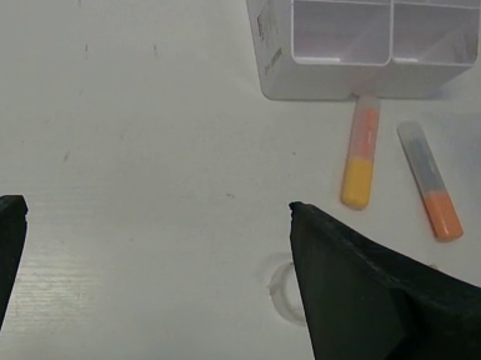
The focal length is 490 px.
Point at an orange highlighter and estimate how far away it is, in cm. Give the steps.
Position in the image: (440, 208)
Edge pixels: (405, 123), (451, 239)
Span in pixels = sqrt((451 - 405)^2 + (239 - 123)^2) = 125 px
Physical span: about 11.7 cm
Distance from the camera = focal length * physical span / span in pixels = 490 * 11.7 / 125 = 45.9 cm
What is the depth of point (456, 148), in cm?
49.4
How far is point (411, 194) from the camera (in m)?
0.464
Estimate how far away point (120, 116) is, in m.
0.429
